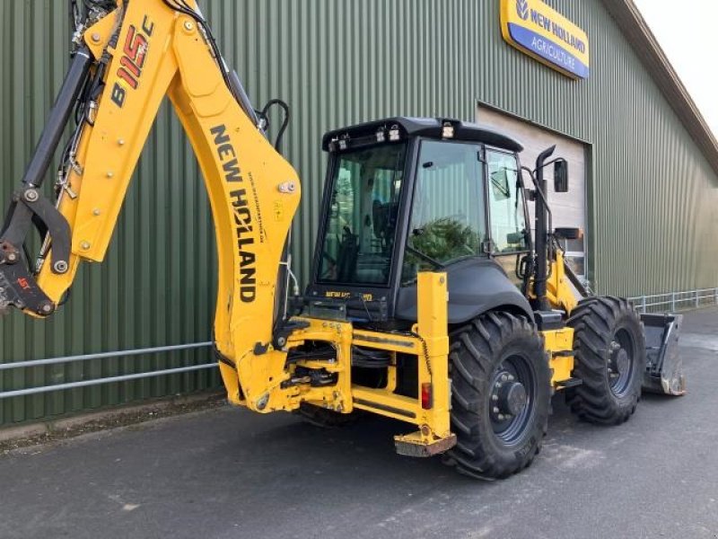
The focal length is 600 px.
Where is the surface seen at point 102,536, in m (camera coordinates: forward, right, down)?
(3.52, -1.51, 1.58)

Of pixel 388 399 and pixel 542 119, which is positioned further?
pixel 542 119

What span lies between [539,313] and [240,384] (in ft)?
9.04

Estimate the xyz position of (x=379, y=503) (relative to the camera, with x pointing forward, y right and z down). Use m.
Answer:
(3.94, 0.13, 1.55)

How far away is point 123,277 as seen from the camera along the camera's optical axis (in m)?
6.13

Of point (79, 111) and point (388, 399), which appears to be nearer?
point (79, 111)

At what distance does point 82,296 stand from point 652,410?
5.95 meters

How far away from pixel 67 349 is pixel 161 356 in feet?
3.30

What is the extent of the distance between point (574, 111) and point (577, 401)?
1021 centimetres

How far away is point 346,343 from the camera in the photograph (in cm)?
427

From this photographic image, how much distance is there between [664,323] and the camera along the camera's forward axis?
689 centimetres

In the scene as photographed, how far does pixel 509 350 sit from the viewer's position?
4383mm

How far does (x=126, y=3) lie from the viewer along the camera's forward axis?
11.5 ft

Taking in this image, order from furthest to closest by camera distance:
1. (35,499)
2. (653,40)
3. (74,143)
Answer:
(653,40) > (35,499) > (74,143)

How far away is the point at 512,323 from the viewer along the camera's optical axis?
4387 millimetres

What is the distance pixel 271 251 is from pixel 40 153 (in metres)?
1.47

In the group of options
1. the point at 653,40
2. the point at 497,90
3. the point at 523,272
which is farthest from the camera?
the point at 653,40

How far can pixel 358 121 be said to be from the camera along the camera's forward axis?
28.5 ft

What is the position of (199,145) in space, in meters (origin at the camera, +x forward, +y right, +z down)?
(3.87, -1.03, -0.80)

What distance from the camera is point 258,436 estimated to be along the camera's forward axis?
213 inches

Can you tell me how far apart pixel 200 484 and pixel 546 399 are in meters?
2.68

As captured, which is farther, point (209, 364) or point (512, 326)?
point (209, 364)

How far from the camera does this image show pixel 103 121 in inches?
132
